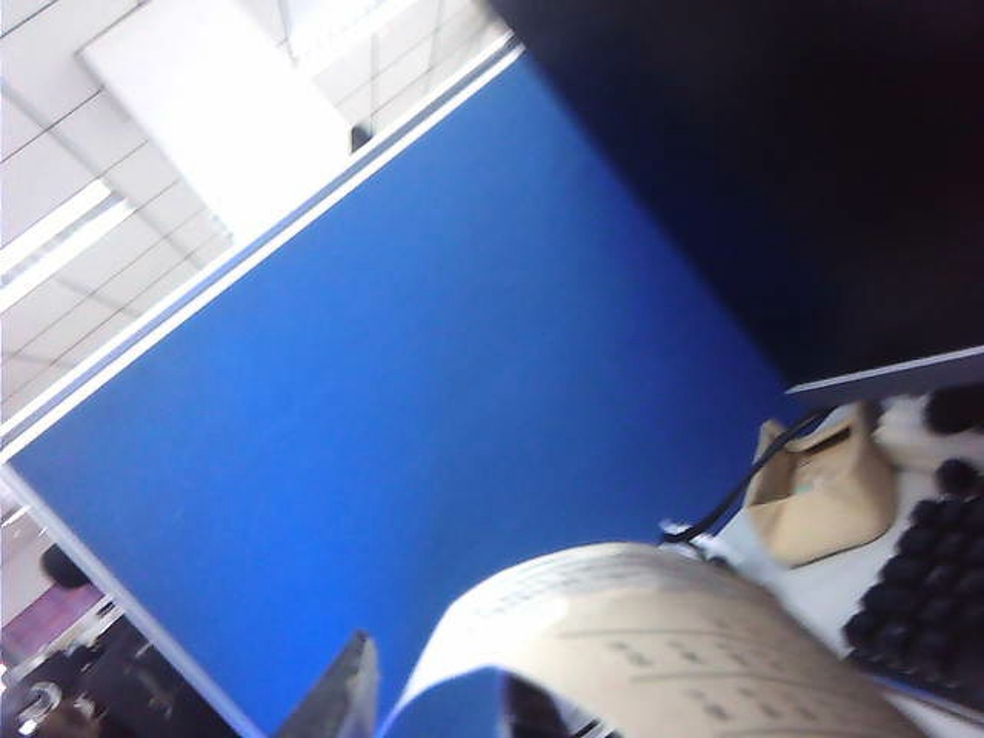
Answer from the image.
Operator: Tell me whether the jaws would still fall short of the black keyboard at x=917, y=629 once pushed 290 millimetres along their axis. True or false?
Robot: False
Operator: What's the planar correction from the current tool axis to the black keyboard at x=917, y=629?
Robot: Right: 203 millimetres; down: 198 millimetres
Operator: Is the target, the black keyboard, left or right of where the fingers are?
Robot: Right
